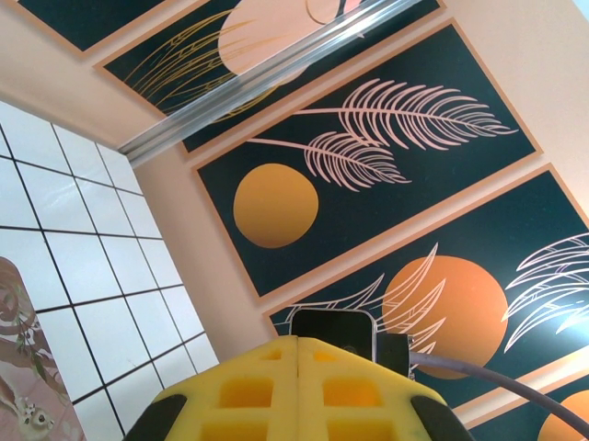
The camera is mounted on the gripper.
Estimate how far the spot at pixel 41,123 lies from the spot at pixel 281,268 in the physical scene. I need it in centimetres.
About 47.4 centimetres.
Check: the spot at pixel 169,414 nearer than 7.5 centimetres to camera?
yes
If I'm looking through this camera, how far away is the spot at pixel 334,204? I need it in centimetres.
73.8 centimetres.
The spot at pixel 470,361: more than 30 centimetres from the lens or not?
yes
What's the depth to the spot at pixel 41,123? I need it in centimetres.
Looks like 53.9 centimetres.
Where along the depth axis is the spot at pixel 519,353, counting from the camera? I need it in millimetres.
Estimated at 660 millimetres.
